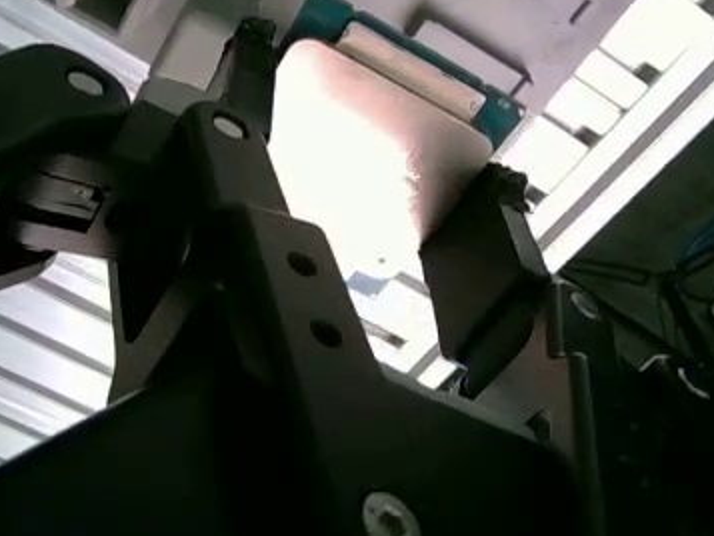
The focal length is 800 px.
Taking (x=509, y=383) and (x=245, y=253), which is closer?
(x=245, y=253)

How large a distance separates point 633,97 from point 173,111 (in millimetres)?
311

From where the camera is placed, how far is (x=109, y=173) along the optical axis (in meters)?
0.10

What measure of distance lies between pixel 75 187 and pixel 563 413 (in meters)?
0.07

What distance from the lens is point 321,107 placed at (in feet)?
0.45

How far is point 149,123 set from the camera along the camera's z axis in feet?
0.35

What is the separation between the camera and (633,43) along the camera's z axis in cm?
36.0

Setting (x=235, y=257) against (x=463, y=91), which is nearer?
(x=235, y=257)

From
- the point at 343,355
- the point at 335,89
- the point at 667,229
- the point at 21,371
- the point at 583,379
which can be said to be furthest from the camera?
the point at 667,229

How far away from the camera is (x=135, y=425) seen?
0.231 feet

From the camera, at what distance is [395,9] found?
1.123 ft

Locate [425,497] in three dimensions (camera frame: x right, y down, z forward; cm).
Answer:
(0.6, 1.9, 6.9)

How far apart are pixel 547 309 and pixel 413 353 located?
0.36m

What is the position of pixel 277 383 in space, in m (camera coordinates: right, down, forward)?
(-0.007, 0.010, 0.073)

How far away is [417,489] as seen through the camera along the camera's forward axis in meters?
0.07

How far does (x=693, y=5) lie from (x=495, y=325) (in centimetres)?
28.0

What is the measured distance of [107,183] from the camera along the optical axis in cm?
10.1

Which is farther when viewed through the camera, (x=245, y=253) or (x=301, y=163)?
(x=301, y=163)

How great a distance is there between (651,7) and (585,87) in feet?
0.15

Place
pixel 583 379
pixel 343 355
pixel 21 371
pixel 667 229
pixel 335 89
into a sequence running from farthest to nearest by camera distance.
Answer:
pixel 667 229
pixel 21 371
pixel 335 89
pixel 583 379
pixel 343 355

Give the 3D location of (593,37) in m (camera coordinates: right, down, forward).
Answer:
(0.105, -0.103, 0.351)

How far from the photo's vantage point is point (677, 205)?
1396 mm

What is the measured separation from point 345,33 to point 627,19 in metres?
0.26
